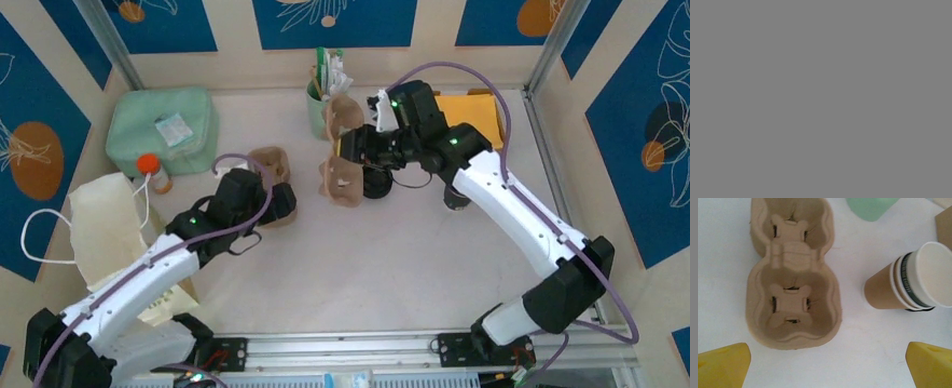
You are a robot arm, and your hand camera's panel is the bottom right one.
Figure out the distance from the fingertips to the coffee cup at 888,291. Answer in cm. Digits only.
17.5
